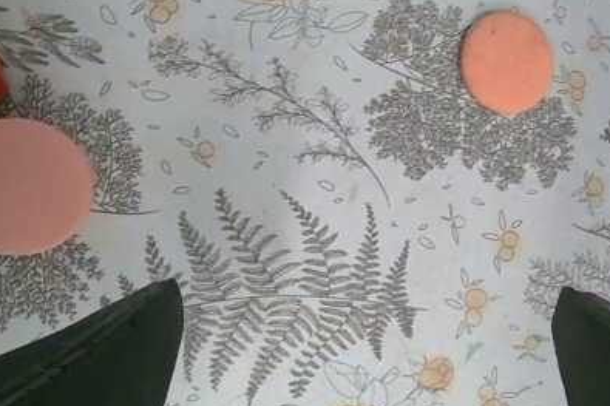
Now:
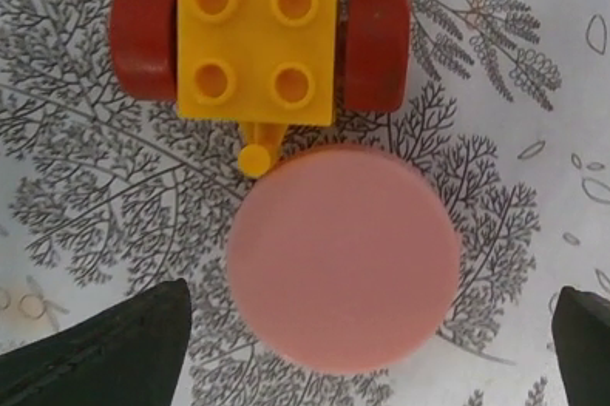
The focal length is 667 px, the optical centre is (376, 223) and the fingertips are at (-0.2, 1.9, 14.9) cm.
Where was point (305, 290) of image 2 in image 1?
[3, 209]
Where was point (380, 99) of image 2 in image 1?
out of view
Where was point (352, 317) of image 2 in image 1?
[38, 211]
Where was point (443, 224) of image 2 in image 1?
[75, 147]
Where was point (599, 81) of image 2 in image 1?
[122, 38]
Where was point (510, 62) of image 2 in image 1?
[67, 47]
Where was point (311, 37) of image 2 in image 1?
out of view
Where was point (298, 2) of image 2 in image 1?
out of view
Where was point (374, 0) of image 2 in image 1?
out of view
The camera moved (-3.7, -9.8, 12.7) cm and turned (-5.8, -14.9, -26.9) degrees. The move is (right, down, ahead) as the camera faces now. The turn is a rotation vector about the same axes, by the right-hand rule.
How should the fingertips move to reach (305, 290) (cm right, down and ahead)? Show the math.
In image 1: (3, 209)
Lens distortion: small
Corrected for the turn = (3, 209) rotated by (5.8, 14.9, 26.9) degrees = (252, 31)
Shift in y = 31 - 290 = -259 px
Pixels from centre = 31 - 223 = -192 px
Depth = (focal length × move down - pixels from centre × move ahead) / shift = (667 × (-9.8) - (-192) × 12.7) / (-259) = (-6536.6 - (-2438.4)) / (-259) = -4098.2 / (-259) = 15.8 cm
Right of the camera = (x - centre x) × depth / focal length = (305 - 376) × 15.8 / 667 = -1.7 cm
Down from the camera = (y - centre y) × depth / focal length = (290 - 223) × 15.8 / 667 = 1.6 cm
Offset = (right, down, depth) - fingertips = (-1.7, 1.6, 15.8) - (-0.2, 1.9, 14.9) = (-1.5, -0.3, 0.9) cm
If I closed now, would that point be between the fingertips? maybe
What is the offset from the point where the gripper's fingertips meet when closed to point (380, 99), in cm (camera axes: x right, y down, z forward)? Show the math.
In image 1: out of view, so can't triangulate
Estimated depth ≈ 14.4 cm
Right of the camera = (x - centre x) × depth / focal length = (380 - 376) × 14.4 / 667 = 0.1 cm
Down from the camera = (y - centre y) × depth / focal length = (99 - 223) × 14.4 / 667 = -2.7 cm
Offset = (right, down, depth) - fingertips = (0.1, -2.7, 14.4) - (-0.2, 1.9, 14.9) = (0.3, -4.6, -0.5) cm
If I closed now, would that point be between the fingertips? no
